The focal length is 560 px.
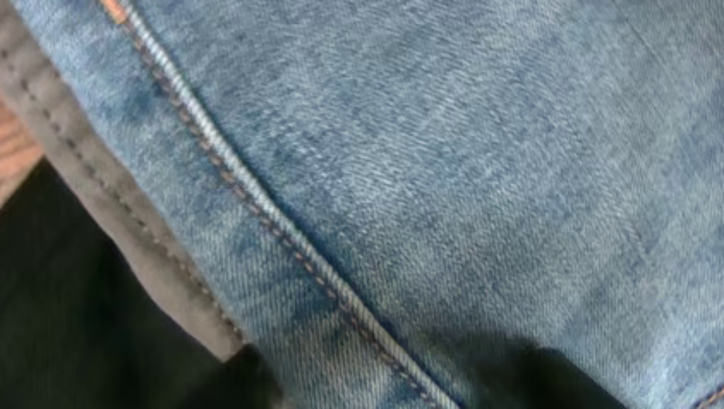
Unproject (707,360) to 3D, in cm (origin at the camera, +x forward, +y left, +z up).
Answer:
(10.8, -6.9, -3.1)

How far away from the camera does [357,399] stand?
9.4cm

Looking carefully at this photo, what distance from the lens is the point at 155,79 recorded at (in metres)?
0.086

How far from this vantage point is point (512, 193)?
96 millimetres

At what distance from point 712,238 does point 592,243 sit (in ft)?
0.089

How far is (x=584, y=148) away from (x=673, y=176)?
20 mm

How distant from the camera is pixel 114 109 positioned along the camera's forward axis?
0.088 metres

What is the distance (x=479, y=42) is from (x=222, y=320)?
0.208 feet

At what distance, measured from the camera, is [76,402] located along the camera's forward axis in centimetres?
13.8

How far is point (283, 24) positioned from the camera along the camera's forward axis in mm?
87

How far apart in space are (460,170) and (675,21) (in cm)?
5.0

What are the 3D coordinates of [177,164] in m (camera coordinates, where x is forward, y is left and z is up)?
(0.089, 0.029, 0.006)

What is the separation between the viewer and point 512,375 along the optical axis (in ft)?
0.325

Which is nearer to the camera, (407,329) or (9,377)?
(407,329)

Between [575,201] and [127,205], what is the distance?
0.077 meters

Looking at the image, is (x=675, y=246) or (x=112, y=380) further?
(x=112, y=380)

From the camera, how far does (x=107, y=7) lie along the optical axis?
0.085 metres

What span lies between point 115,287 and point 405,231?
0.078 metres

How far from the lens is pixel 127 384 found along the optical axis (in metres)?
0.137

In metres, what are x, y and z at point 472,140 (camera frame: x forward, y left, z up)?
(0.094, -0.019, 0.011)
